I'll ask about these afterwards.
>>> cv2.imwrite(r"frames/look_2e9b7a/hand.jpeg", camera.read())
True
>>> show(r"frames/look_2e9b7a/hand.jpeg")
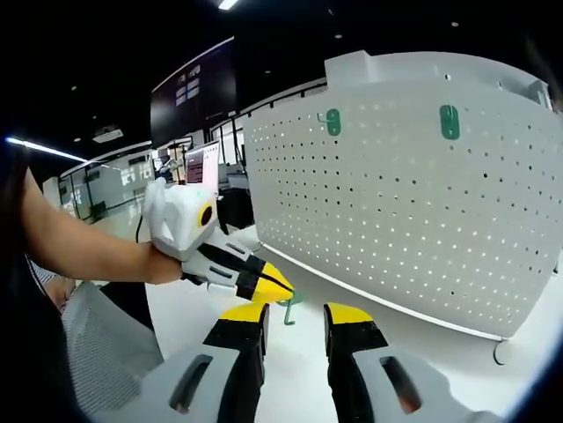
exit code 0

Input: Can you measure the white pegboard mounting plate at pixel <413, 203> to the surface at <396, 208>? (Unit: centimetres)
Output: 2.9
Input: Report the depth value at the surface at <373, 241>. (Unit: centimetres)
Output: 28.6
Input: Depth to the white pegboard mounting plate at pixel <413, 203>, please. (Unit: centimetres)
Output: 21.8
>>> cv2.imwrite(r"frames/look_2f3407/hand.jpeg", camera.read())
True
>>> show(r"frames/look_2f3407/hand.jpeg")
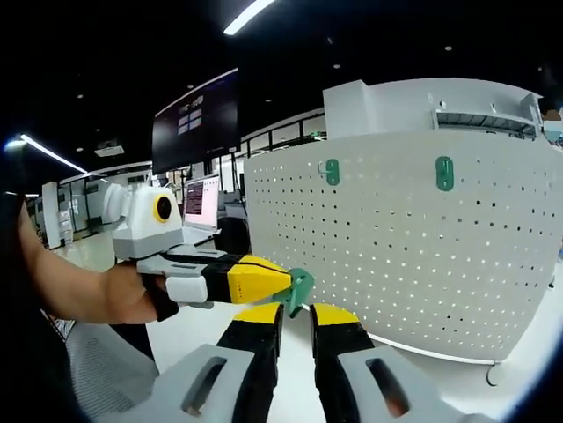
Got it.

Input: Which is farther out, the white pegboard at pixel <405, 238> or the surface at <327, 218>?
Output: surface at <327, 218>
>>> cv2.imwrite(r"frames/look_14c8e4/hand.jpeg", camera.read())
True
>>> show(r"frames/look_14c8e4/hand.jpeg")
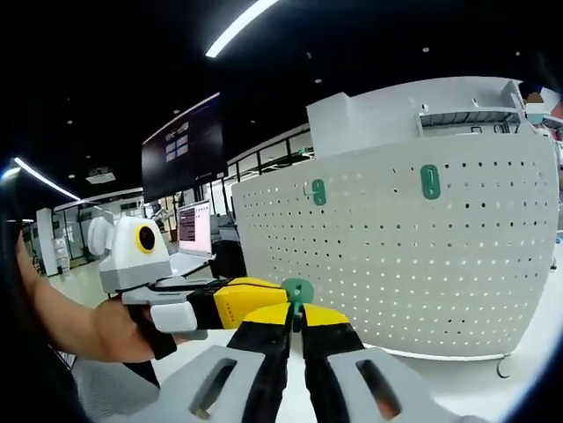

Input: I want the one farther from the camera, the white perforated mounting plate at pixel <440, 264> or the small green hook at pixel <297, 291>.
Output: white perforated mounting plate
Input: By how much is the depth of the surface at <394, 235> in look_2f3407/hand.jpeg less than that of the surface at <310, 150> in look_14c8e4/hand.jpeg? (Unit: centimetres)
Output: 359.5
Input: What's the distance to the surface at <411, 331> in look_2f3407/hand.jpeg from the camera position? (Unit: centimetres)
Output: 23.3
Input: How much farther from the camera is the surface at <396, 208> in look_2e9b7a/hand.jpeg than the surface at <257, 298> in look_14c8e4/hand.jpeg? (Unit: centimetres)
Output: 13.9
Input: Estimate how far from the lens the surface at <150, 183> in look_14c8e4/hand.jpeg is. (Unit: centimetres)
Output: 73.6
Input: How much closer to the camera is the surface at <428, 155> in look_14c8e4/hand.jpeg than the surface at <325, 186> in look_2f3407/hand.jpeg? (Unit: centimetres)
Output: 13.7
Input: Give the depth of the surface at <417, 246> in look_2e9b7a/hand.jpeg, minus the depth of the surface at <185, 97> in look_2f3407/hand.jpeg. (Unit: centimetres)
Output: -39.2
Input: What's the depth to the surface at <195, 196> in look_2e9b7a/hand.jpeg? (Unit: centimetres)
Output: 16.5
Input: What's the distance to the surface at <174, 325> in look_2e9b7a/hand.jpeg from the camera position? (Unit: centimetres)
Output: 26.7
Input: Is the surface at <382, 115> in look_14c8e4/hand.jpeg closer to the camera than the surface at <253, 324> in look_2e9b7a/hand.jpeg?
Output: no
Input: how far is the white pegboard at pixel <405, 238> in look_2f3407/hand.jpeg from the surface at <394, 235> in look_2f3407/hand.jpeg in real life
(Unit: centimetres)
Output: 1.7
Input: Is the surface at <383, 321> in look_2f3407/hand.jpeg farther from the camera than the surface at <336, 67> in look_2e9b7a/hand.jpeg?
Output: no
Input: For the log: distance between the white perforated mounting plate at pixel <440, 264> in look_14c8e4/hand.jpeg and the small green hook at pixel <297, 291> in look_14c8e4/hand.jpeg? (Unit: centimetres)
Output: 21.2
